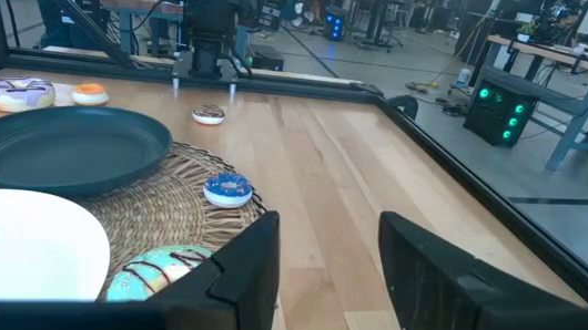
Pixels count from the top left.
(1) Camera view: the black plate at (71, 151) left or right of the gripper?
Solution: Left
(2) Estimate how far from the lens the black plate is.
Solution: 393 millimetres
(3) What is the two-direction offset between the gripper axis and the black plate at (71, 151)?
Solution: Left 247 millimetres, then down 59 millimetres
